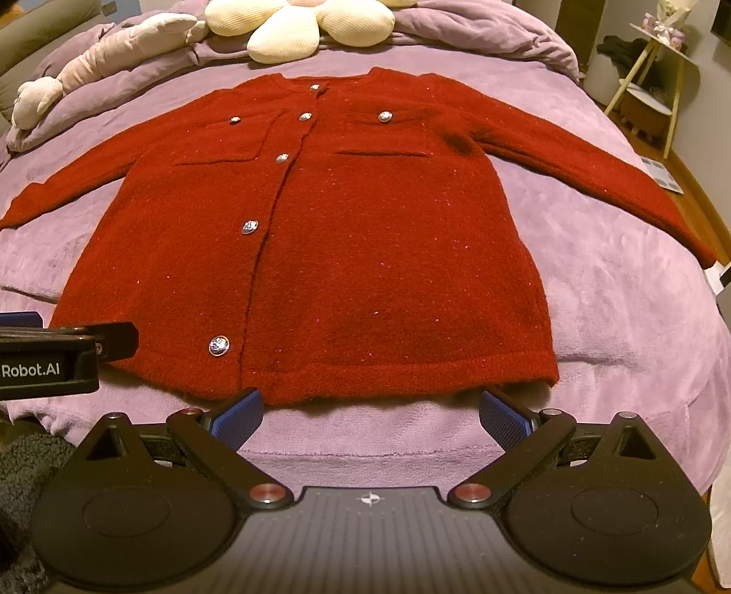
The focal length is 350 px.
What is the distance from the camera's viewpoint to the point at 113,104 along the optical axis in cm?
60.5

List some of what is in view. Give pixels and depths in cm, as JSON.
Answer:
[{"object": "dark red knitted cardigan", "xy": [365, 254], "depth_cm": 28.2}, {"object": "purple bedspread", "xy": [621, 320], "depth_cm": 25.4}]

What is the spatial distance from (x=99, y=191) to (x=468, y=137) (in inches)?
20.57

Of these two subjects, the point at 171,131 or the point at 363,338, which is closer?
the point at 363,338

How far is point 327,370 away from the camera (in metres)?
0.236

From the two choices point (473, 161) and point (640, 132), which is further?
point (640, 132)

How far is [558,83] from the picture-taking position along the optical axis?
588 millimetres

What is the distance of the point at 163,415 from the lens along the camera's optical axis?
234 millimetres

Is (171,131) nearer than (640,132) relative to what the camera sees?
Yes

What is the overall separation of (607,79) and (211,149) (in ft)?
8.022

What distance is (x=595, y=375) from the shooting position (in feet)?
0.796

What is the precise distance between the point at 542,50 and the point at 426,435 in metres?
0.884

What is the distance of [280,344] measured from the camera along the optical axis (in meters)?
0.249

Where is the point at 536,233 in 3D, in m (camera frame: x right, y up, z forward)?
(0.165, 0.062, 0.305)

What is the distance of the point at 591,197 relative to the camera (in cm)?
34.2

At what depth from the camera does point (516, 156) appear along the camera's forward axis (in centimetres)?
36.5

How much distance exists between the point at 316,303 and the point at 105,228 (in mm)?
285

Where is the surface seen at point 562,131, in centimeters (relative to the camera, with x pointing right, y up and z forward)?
(28.8, 24.8, 41.1)
